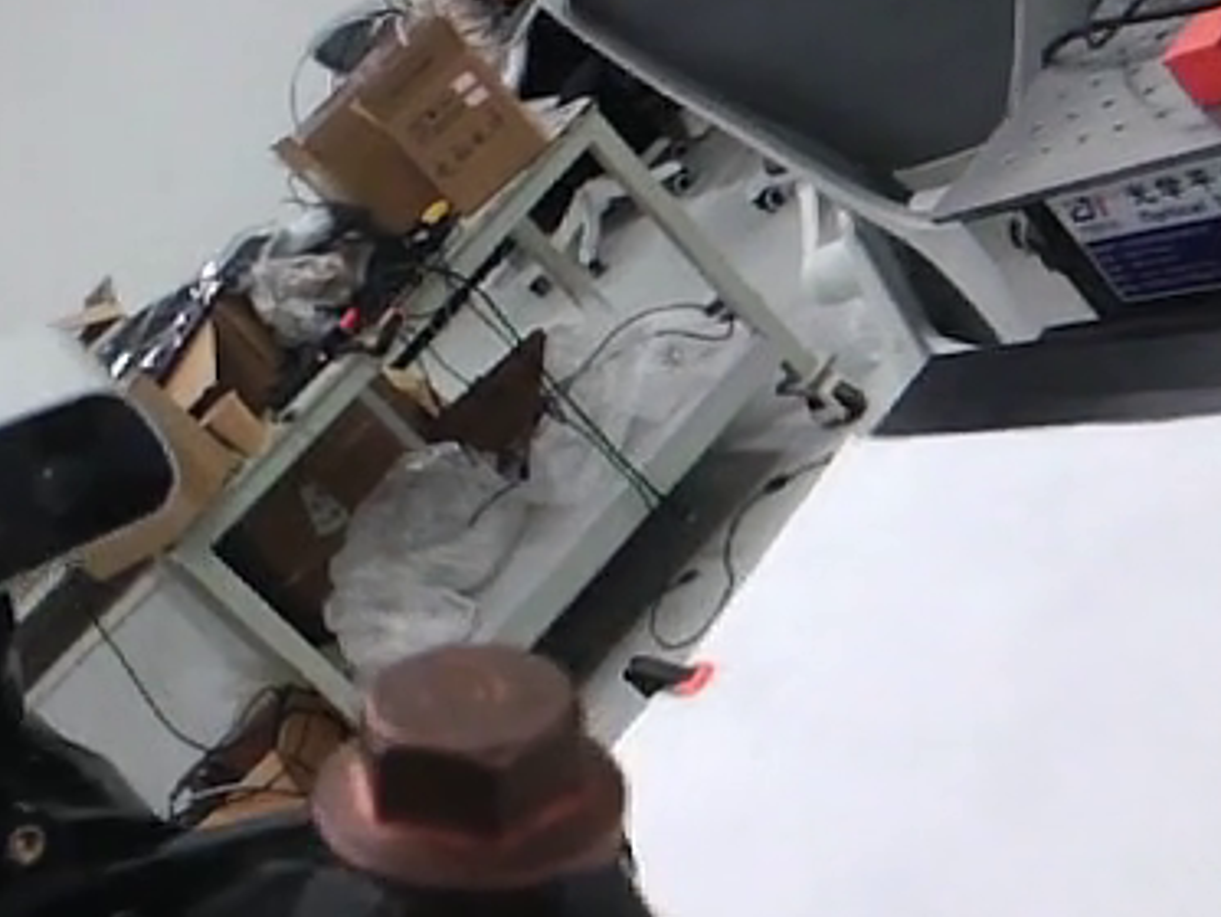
[INFO] the copper bolt at [473, 784] width (centimetres): 1.9
[INFO] the copper bolt at [473, 784] distance from lens (centimetres): 9.6
